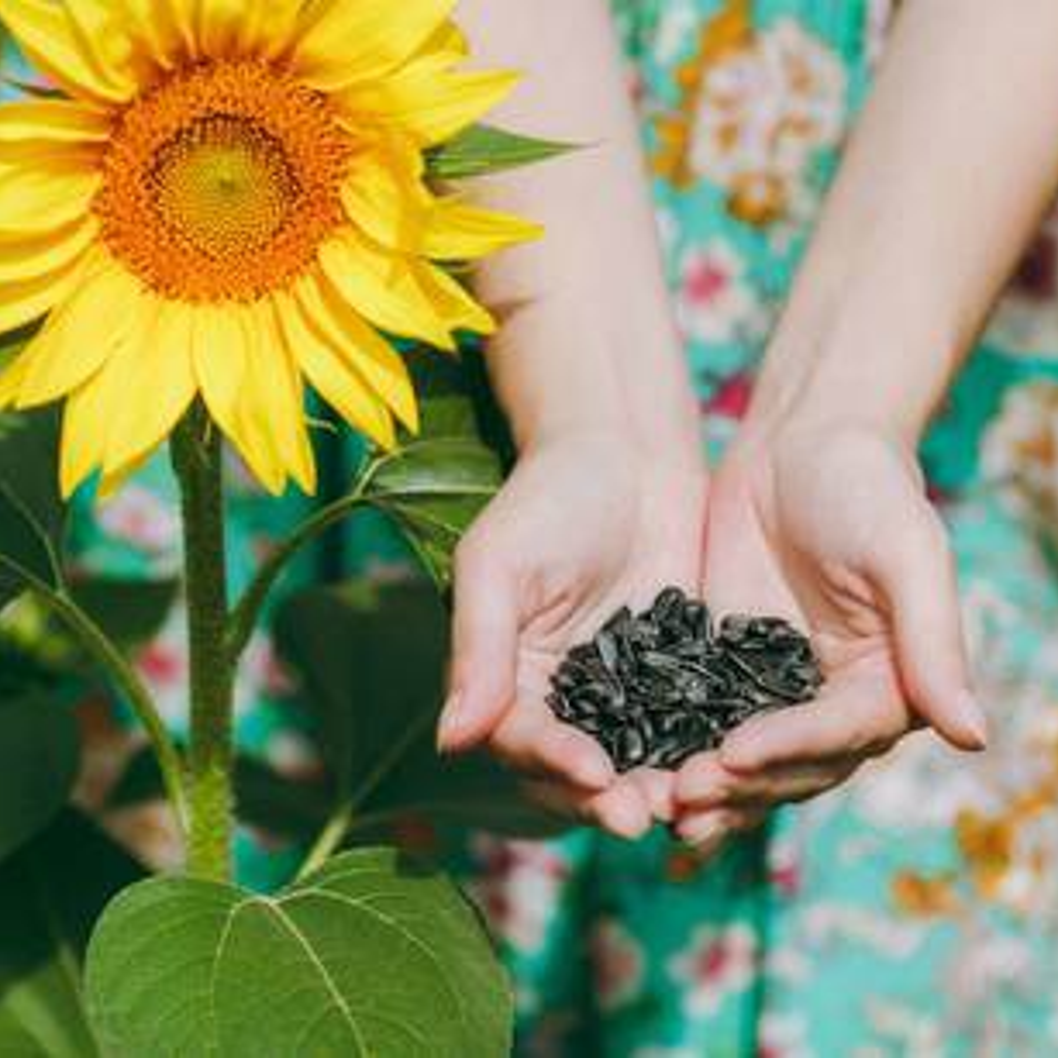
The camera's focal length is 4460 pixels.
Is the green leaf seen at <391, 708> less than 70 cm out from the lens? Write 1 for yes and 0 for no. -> 0
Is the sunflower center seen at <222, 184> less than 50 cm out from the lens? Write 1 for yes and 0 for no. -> 0
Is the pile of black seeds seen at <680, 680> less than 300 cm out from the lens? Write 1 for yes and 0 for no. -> 1
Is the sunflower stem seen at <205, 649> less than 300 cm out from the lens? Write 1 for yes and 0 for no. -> 1
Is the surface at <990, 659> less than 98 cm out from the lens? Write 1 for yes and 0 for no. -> 0
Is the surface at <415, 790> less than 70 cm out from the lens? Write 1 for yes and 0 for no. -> 0
